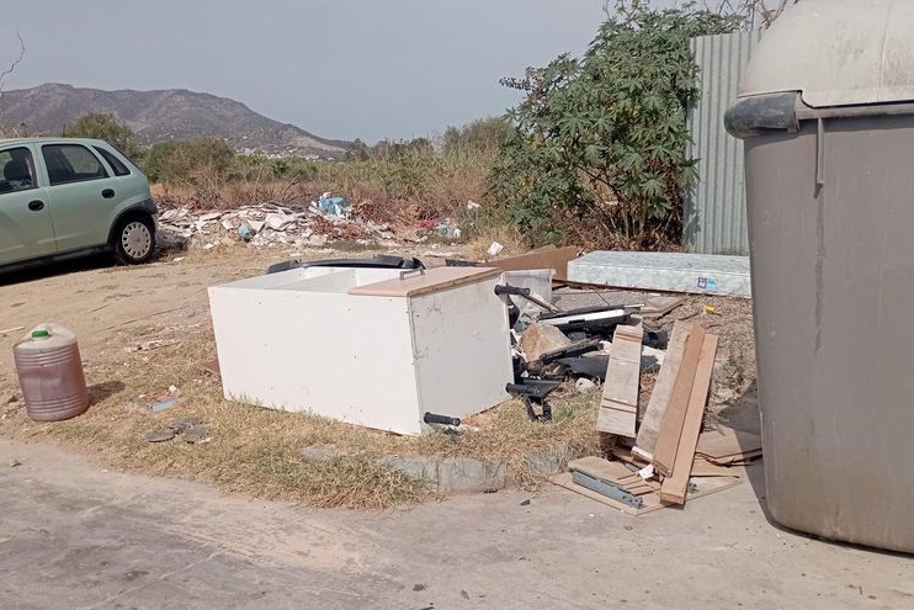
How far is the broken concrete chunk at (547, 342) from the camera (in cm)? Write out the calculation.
Edges: (525, 360), (569, 339)
True size ≈ 34.7 cm
Size in pixels = √((569 − 525)² + (360 − 339)²) = 49 px
Focal length ≈ 840 px
Distance from the camera = focal length × true size / size in pixels = 840 × 34.7 / 49 = 594.9 cm
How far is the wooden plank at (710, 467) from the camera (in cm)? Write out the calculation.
Edges: (691, 473), (738, 473)
True size ≈ 25.2 cm
Size in pixels = 738 − 691 = 47 px
Distance from the camera = focal length × true size / size in pixels = 840 × 25.2 / 47 = 450.4 cm
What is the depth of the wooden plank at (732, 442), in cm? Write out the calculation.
Edges: (697, 444), (760, 440)
True size ≈ 35.7 cm
Size in pixels = √((760 − 697)² + (444 − 440)²) = 63 px
Distance from the camera = focal length × true size / size in pixels = 840 × 35.7 / 63 = 476.0 cm
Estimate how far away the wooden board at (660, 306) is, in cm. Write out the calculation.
Edges: (642, 304), (683, 303)
True size ≈ 35.6 cm
Size in pixels = √((683 − 642)² + (304 − 303)²) = 41 px
Distance from the camera = focal length × true size / size in pixels = 840 × 35.6 / 41 = 729.4 cm
